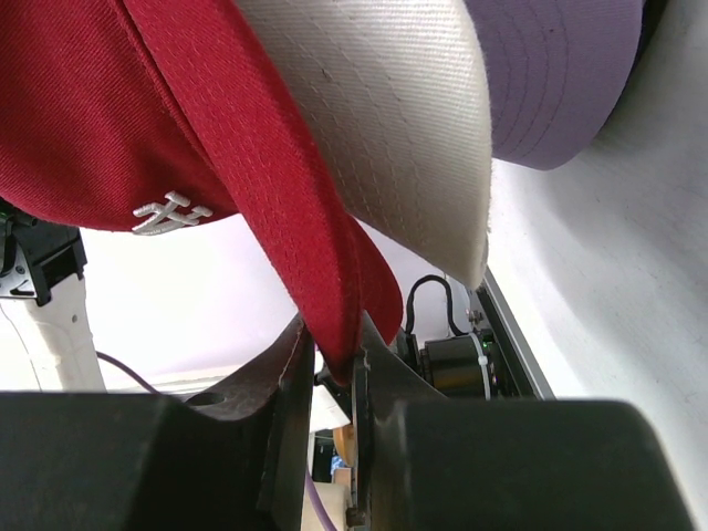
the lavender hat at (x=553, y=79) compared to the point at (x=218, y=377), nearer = lavender hat at (x=553, y=79)
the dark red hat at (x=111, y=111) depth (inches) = 4.9
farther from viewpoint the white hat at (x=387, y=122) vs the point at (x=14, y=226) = point at (x=14, y=226)
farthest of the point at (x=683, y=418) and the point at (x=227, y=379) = point at (x=683, y=418)
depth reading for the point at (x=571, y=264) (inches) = 8.1
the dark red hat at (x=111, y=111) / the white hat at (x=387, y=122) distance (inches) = 3.2
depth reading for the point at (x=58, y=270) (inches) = 13.5
